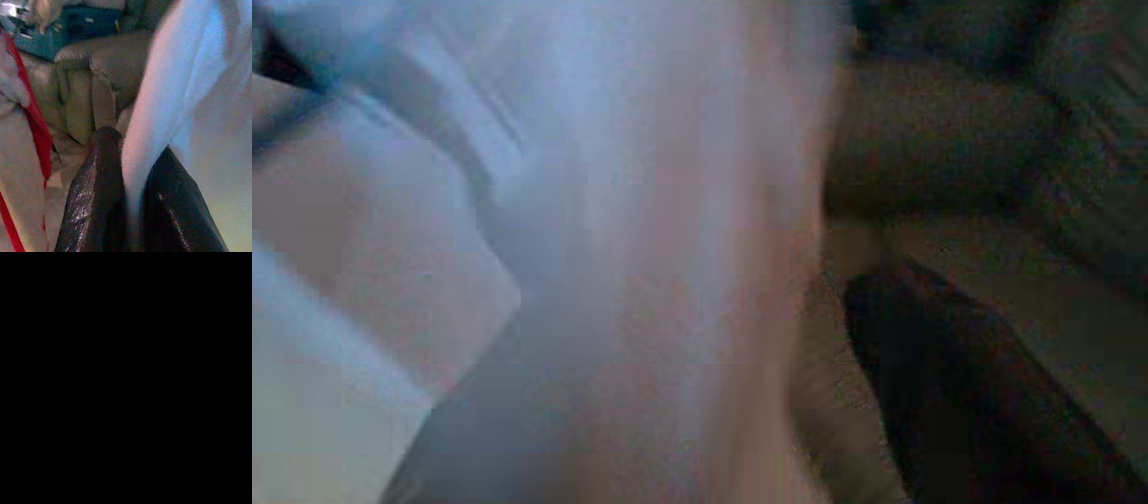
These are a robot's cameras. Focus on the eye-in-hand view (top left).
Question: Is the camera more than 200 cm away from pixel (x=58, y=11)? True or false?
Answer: False.

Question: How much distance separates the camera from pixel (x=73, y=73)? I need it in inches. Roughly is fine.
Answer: Pixel (x=73, y=73) sits about 34 in away.

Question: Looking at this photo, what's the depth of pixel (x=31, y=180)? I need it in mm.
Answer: I'd say 430 mm.

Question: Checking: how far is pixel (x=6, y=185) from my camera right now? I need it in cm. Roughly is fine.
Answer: 35 cm or so.

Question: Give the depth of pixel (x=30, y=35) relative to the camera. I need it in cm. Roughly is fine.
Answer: Looks like 96 cm.

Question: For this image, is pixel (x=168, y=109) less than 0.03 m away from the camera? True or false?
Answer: False.

